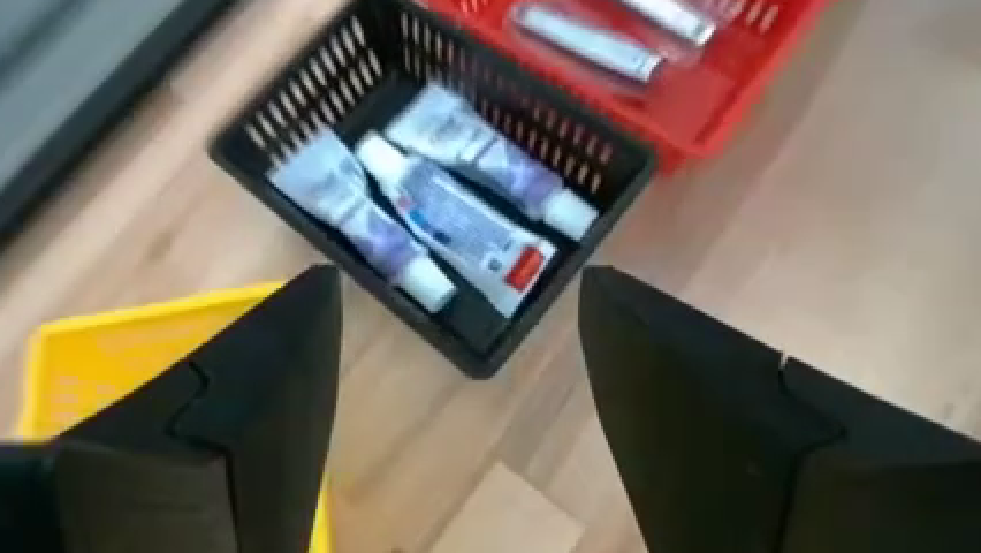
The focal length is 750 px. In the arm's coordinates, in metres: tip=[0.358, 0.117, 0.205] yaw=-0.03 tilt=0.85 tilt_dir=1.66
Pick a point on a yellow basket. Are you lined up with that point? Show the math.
Yellow basket: pixel (97, 353)
Going straight down, the gripper lands at: (497, 475)
Offset right in the picture: about -0.156 m
Offset up in the picture: about 0.043 m
Picture right, in the arm's axes = (cos(yaw), sin(yaw)) = (cos(-0.03), sin(-0.03)) = (1.000, -0.030)
Picture up, in the arm's axes = (-sin(yaw), cos(yaw)) = (0.030, 1.000)
Move = offset right * picture right + offset up * picture up = -0.156 * (1.000, -0.030) + 0.043 * (0.030, 1.000) = (-0.155, 0.048) m
Goal = tip + move = (0.358, 0.117) + (-0.155, 0.048) = (0.203, 0.165) m
Distance to move = sqrt((-0.155)^2 + 0.048^2) = 0.162 m
Lined up (within 0.02 m)? 0.162 >= 0.02, so no
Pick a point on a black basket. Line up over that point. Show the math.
Black basket: pixel (388, 49)
Going straight down, the gripper lands at: (497, 475)
Offset right in the picture: about -0.041 m
Offset up in the picture: about 0.192 m
Picture right, in the arm's axes = (cos(yaw), sin(yaw)) = (cos(-0.03), sin(-0.03)) = (1.000, -0.030)
Picture up, in the arm's axes = (-sin(yaw), cos(yaw)) = (0.030, 1.000)
Move = offset right * picture right + offset up * picture up = -0.041 * (1.000, -0.030) + 0.192 * (0.030, 1.000) = (-0.035, 0.193) m
Goal = tip + move = (0.358, 0.117) + (-0.035, 0.193) = (0.323, 0.310) m
Distance to move = sqrt((-0.035)^2 + 0.193^2) = 0.196 m
Lined up before moving (within 0.02 m)? 0.196 >= 0.02, so no
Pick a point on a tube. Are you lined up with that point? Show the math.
Tube: pixel (316, 178)
Going straight down, the gripper lands at: (497, 475)
Offset right in the picture: about -0.075 m
Offset up in the picture: about 0.126 m
Picture right, in the arm's axes = (cos(yaw), sin(yaw)) = (cos(-0.03), sin(-0.03)) = (1.000, -0.030)
Picture up, in the arm's axes = (-sin(yaw), cos(yaw)) = (0.030, 1.000)
Move = offset right * picture right + offset up * picture up = -0.075 * (1.000, -0.030) + 0.126 * (0.030, 1.000) = (-0.071, 0.128) m
Goal = tip + move = (0.358, 0.117) + (-0.071, 0.128) = (0.287, 0.245) m
Distance to move = sqrt((-0.071)^2 + 0.128^2) = 0.146 m
Lined up (within 0.02 m)? 0.146 >= 0.02, so no
